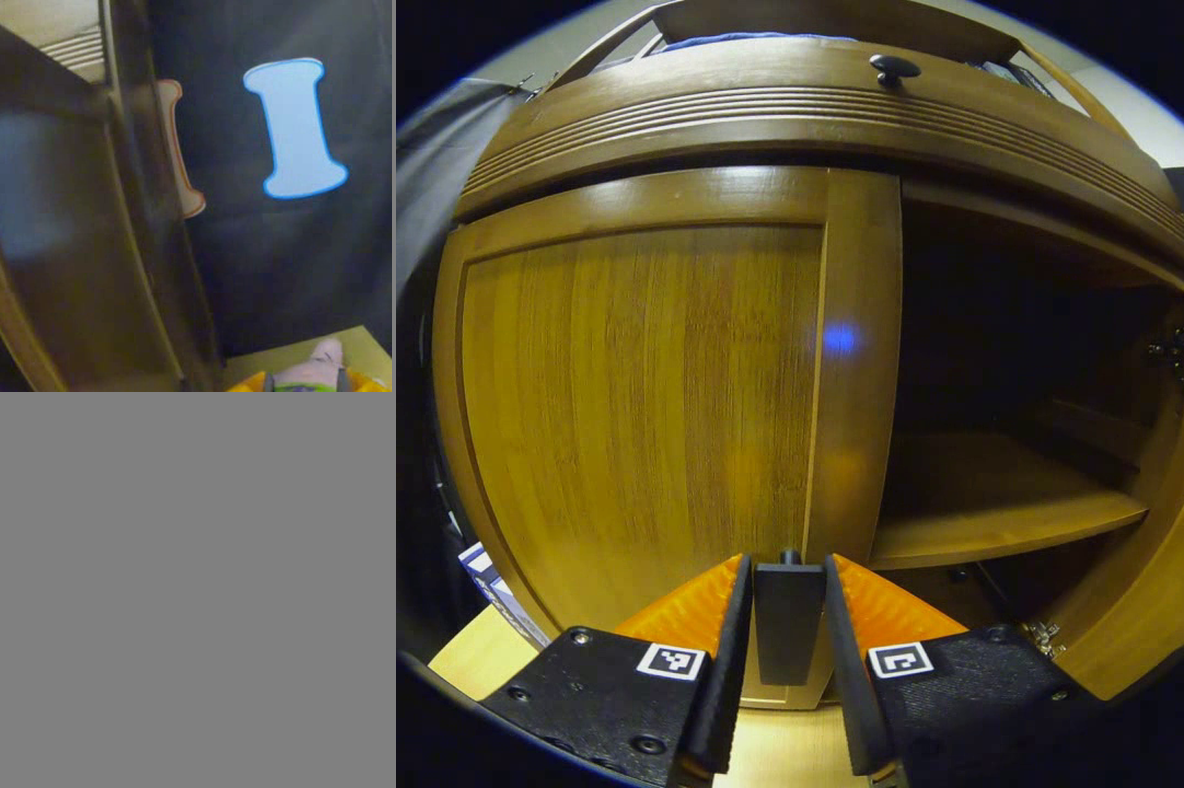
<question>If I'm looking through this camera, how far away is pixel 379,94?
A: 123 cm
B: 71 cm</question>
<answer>B</answer>
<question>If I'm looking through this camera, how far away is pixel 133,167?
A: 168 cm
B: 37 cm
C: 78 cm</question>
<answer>B</answer>
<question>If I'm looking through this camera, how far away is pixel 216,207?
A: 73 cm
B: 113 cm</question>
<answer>A</answer>
